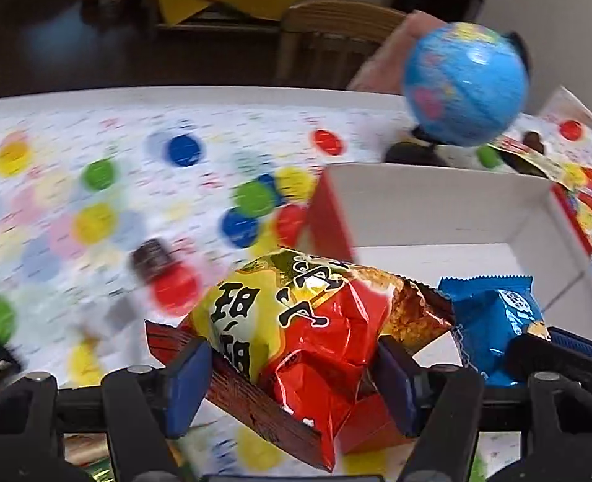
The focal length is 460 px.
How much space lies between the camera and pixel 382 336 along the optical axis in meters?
0.142

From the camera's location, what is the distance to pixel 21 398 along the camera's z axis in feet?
0.272

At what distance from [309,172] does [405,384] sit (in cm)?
43.2

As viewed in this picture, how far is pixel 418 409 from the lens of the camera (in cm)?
10.0

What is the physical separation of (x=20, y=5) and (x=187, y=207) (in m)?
2.466

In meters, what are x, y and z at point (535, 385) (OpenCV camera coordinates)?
(0.053, 0.032, 0.089)

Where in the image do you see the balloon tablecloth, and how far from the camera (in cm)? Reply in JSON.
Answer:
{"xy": [50, 193], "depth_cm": 42.2}

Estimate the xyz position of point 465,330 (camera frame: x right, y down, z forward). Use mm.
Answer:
(79, 42, 203)

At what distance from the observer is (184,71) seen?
6.097 feet

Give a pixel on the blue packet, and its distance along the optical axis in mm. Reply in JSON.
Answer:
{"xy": [495, 318], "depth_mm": 190}

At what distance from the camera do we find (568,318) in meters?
0.434

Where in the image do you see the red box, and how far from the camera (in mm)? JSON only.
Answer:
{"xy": [570, 218], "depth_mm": 431}

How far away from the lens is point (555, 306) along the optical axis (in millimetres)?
453

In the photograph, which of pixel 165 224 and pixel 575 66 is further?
pixel 575 66

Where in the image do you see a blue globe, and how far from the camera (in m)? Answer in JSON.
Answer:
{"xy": [467, 92], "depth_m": 0.415}

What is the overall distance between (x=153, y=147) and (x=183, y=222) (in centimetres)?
11.4

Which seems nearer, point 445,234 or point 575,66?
point 445,234

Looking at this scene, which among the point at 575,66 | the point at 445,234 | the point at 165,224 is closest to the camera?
the point at 165,224

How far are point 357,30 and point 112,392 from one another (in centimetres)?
91.3

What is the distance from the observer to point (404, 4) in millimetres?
3038

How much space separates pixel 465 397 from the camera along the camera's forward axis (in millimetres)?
89
